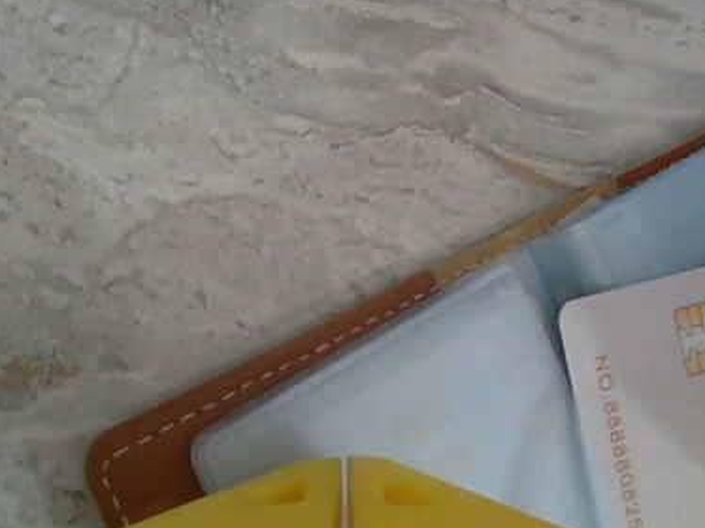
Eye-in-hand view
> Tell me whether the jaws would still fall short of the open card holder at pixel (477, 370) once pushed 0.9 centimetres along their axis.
Yes.
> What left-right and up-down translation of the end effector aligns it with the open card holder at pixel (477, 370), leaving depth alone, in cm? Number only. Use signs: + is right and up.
[+2.0, +0.4]
